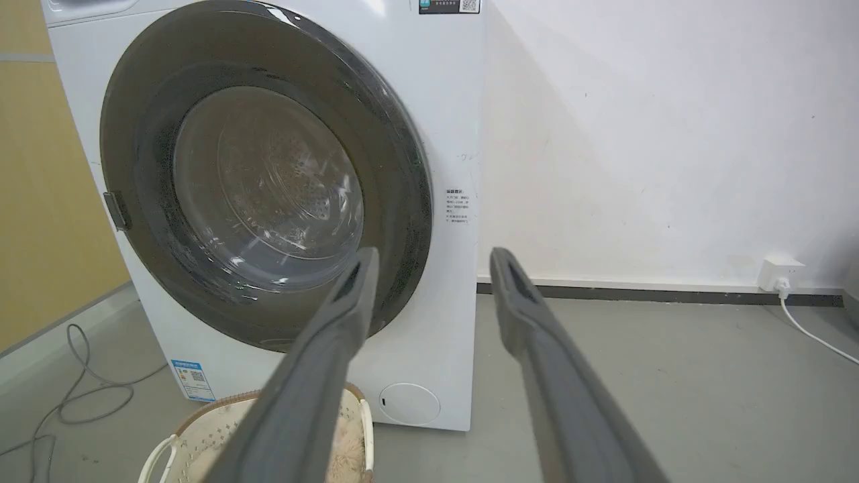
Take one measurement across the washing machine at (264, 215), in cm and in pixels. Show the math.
Real size ~ 53.1 cm
Opposite edges: (109, 215), (478, 215)
Size in the image = 478 - 109 = 369 px
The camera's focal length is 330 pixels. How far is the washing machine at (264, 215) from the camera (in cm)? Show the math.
Distance = focal length * real size / size in the image = 330 * 53.1 / 369 = 47.5 cm
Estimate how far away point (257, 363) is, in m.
0.600
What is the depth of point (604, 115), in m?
0.806
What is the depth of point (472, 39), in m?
0.356
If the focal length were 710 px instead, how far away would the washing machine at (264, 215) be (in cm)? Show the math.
Distance = focal length * real size / size in the image = 710 * 53.1 / 369 = 102.2 cm
